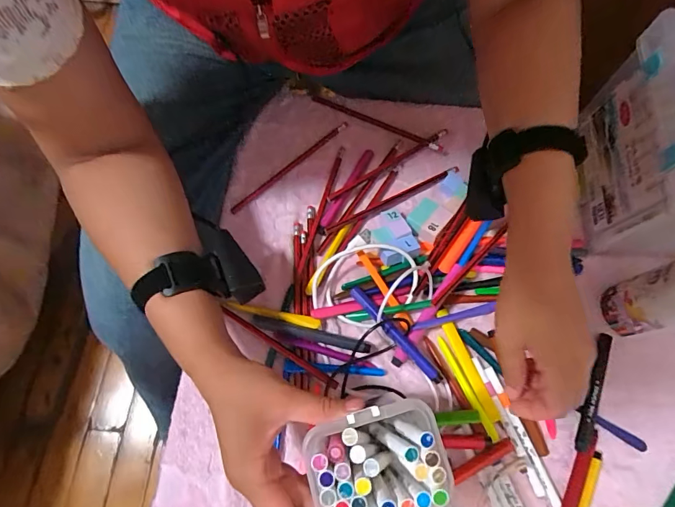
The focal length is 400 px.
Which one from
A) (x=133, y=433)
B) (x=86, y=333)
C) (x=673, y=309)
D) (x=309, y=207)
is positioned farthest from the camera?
(x=86, y=333)

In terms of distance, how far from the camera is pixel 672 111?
342 millimetres

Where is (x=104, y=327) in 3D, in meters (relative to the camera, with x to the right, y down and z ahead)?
(-0.231, 0.073, 0.403)

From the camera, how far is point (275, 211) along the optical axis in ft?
1.576

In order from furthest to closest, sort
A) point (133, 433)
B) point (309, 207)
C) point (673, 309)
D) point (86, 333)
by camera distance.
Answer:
point (86, 333) > point (133, 433) > point (309, 207) > point (673, 309)

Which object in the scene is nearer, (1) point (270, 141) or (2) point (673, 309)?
(2) point (673, 309)

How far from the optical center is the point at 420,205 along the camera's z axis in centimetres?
46.1

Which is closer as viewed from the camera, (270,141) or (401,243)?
(401,243)

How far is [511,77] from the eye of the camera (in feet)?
1.180

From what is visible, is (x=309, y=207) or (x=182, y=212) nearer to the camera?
(x=182, y=212)

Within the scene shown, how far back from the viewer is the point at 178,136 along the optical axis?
46.1 cm

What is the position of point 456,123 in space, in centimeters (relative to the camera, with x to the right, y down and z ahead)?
(15.5, -17.0, 51.7)

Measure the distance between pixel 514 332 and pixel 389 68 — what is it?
1.234ft

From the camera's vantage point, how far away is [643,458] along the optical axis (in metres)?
0.389

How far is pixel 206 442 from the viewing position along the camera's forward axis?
0.391 meters

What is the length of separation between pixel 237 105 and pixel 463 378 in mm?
405

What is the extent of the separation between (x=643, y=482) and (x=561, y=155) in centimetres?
33.1

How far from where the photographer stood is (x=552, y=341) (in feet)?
0.979

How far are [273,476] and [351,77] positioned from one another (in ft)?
1.542

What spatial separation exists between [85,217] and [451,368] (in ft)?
1.248

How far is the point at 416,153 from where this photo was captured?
0.499 metres

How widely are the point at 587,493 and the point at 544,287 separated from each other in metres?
0.221

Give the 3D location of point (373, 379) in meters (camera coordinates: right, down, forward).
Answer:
(0.038, 0.131, 0.416)
